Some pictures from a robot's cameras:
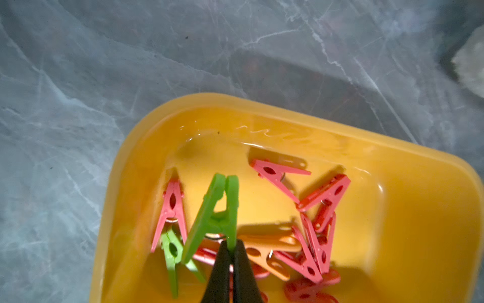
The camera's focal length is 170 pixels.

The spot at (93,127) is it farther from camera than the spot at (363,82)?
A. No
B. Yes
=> A. No
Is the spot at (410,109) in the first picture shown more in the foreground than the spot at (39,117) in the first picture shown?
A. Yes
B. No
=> B. No
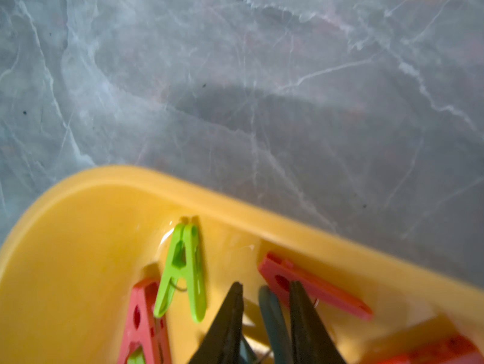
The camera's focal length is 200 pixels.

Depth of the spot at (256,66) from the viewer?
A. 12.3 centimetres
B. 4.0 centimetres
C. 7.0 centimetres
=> A. 12.3 centimetres
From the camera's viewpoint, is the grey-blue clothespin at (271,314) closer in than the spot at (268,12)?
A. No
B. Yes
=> B. Yes
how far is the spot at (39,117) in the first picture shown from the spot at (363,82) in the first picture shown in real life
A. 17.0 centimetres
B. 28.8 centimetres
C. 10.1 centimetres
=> B. 28.8 centimetres
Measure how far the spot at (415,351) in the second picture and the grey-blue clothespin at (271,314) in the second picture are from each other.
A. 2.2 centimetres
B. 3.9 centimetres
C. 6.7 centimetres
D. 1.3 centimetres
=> C. 6.7 centimetres
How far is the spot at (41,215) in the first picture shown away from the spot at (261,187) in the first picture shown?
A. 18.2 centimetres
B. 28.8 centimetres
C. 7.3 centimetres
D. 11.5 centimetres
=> A. 18.2 centimetres
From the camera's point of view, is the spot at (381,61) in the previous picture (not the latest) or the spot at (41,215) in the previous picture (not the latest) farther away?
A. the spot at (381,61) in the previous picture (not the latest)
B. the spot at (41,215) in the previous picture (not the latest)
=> A. the spot at (381,61) in the previous picture (not the latest)
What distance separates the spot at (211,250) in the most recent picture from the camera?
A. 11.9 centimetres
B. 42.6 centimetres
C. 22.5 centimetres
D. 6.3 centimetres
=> A. 11.9 centimetres
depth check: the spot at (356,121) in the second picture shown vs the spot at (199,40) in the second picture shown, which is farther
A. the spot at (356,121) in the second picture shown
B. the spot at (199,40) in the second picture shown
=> B. the spot at (199,40) in the second picture shown
